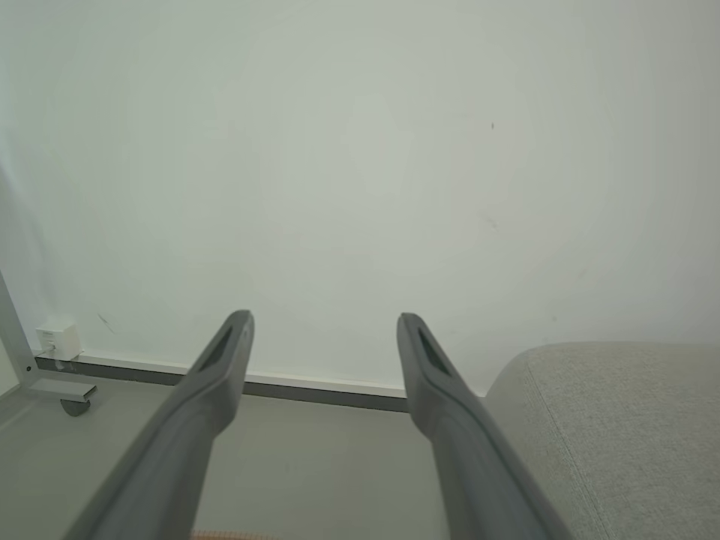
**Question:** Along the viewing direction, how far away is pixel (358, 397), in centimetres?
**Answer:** Around 82.4 centimetres

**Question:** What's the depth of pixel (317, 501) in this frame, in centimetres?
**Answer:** Around 60.8 centimetres

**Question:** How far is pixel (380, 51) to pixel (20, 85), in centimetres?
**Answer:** Around 72.8 centimetres

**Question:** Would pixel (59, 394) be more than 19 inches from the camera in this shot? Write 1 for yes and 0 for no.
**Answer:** 1

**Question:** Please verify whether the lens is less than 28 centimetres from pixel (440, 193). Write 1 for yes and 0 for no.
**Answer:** 0

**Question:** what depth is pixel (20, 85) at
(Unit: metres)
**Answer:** Around 0.699 metres

